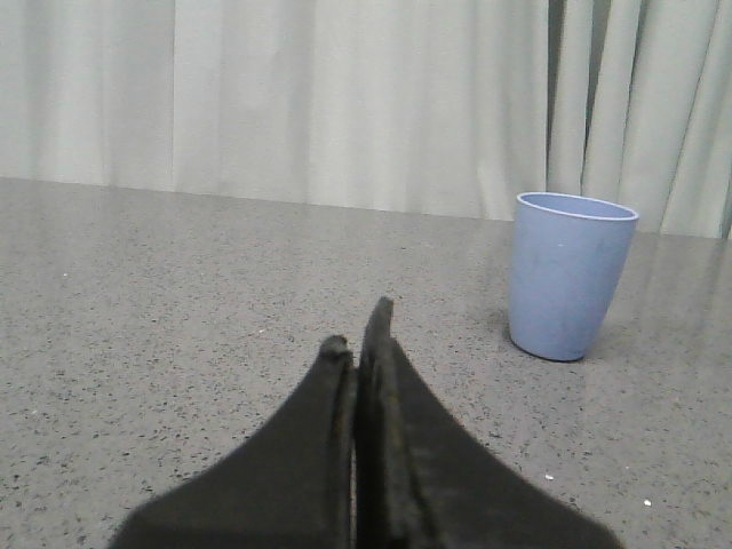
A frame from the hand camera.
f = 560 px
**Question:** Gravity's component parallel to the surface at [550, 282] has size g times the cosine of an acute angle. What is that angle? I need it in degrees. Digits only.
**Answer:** 6

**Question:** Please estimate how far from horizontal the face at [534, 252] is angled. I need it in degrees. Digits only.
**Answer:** 84

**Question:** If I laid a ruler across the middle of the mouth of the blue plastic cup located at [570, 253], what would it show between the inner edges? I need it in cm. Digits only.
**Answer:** 7.5

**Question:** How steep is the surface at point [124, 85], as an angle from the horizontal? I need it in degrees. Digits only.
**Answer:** 89

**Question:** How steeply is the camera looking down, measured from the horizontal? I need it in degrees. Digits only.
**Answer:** 19

